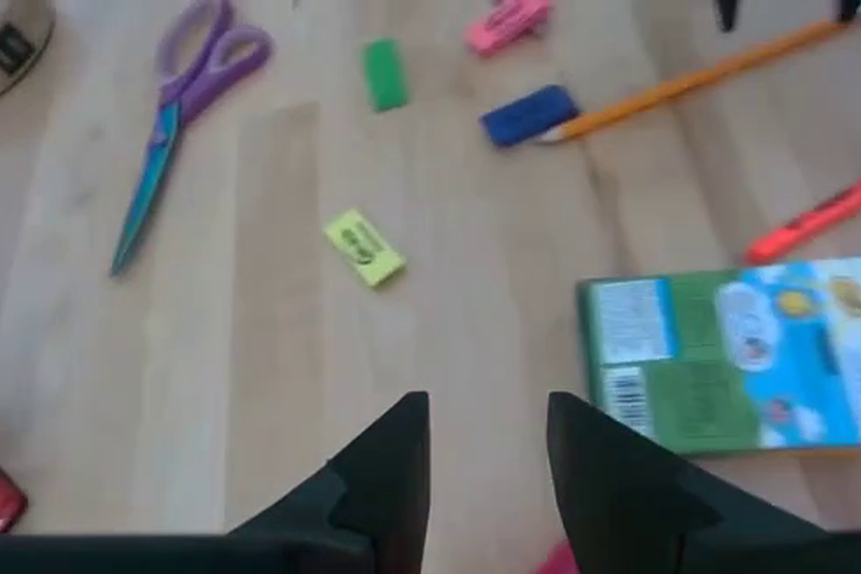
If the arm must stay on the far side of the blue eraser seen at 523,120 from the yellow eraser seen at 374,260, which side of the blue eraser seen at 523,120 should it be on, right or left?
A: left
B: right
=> B: right
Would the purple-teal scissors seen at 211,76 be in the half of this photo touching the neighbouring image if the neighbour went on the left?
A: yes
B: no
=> A: yes
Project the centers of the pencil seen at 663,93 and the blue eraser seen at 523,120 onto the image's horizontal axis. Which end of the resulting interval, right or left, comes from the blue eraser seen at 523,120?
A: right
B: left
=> B: left
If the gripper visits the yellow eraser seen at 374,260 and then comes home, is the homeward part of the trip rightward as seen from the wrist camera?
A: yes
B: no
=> A: yes
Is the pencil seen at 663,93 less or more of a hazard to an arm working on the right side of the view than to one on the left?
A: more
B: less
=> A: more
